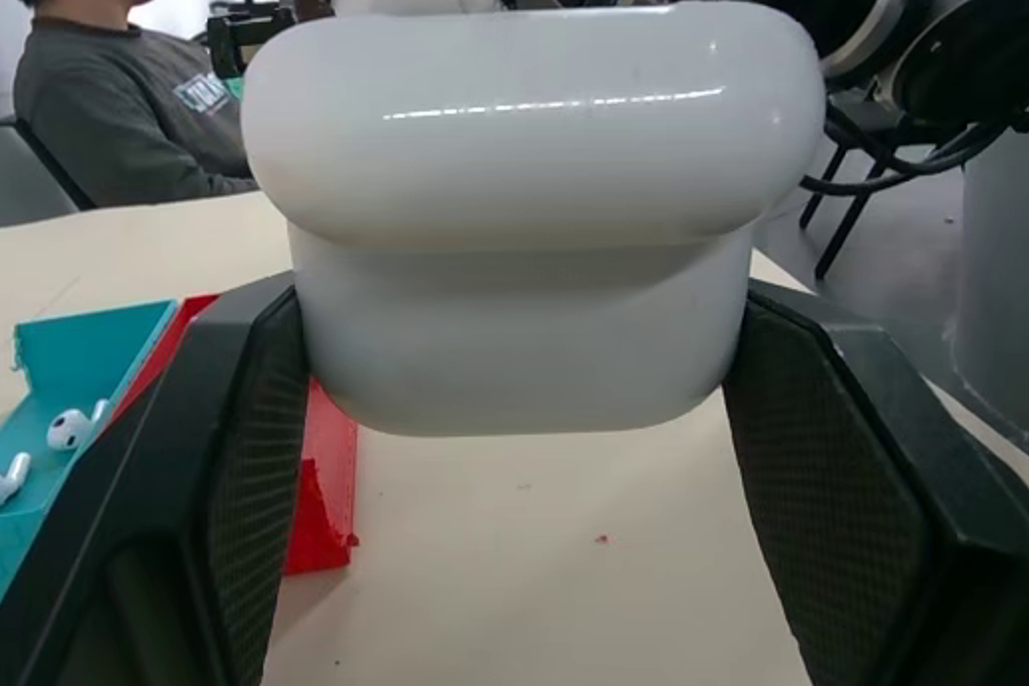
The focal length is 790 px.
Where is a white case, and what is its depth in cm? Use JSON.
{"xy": [523, 204], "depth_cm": 7.1}
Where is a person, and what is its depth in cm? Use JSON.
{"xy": [94, 64], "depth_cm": 95.8}
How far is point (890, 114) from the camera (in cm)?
29.7
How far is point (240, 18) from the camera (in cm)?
14.9
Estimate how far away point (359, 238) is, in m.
0.077
